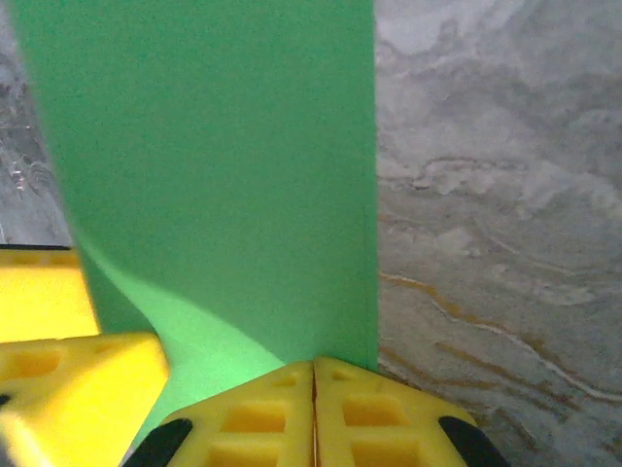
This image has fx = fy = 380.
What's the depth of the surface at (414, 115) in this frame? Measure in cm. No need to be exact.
6 cm
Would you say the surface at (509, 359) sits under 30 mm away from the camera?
No
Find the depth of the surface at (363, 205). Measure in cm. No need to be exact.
7 cm
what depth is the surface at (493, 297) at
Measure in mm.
61 mm
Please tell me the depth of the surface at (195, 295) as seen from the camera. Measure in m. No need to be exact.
0.10 m
